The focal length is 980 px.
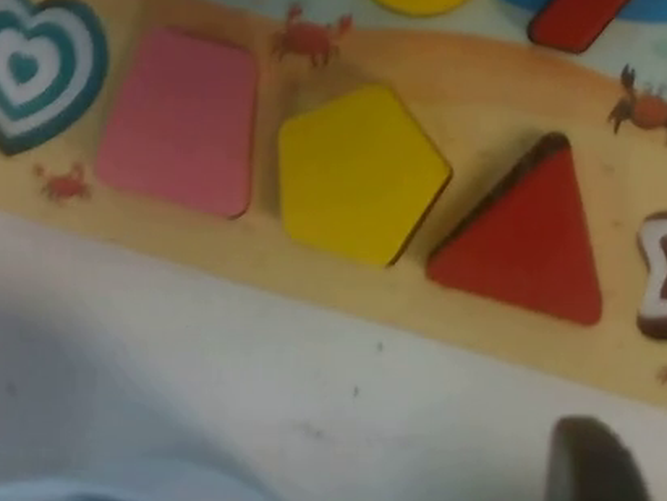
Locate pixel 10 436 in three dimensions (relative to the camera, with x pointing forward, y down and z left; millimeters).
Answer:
(244, 47, 80)

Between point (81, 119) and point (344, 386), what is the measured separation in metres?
0.086

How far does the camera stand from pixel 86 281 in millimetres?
235

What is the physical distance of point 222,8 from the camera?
0.704ft

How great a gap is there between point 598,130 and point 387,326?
6.2cm

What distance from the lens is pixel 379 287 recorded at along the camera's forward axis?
219mm

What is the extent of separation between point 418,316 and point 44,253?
0.300ft

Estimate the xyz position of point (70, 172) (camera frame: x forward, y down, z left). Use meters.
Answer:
(0.231, -0.018, 0.061)

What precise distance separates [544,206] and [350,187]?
0.041 m

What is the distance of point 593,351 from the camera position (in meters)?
0.212

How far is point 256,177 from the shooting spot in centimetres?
21.7

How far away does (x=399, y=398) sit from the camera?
22.6cm

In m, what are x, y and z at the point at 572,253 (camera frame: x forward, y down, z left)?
(0.205, 0.001, -0.050)

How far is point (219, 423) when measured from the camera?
23.2 centimetres

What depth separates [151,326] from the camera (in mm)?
233

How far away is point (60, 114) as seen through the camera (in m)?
0.227

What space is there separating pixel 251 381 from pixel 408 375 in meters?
0.037

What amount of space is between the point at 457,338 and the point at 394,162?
4.3cm
